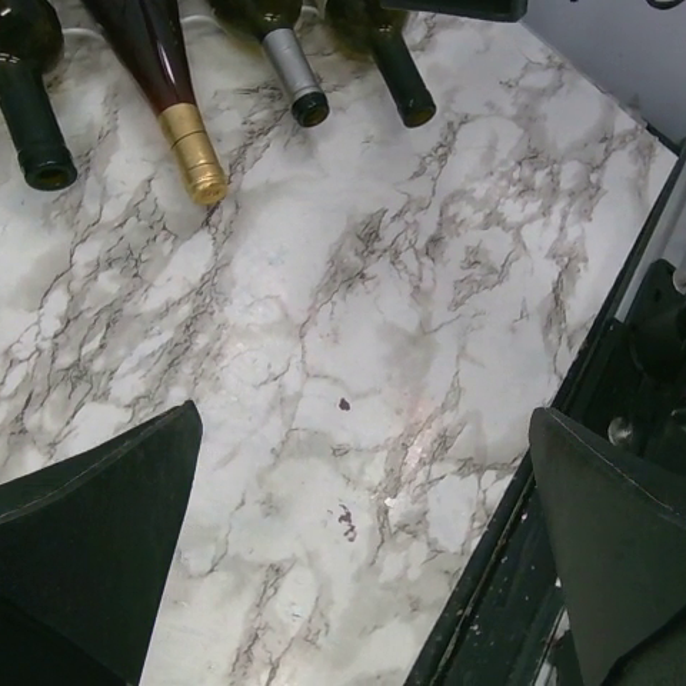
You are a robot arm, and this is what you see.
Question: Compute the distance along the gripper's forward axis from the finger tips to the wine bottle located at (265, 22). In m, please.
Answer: About 0.376 metres along the axis.

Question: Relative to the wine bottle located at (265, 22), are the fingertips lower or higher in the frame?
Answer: In the frame, the fingertips appear lower than the wine bottle located at (265, 22).

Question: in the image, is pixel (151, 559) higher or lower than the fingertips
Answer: Pixel (151, 559) is lower in the image.

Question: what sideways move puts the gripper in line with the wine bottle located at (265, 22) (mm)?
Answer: That's 86 millimetres to the left.

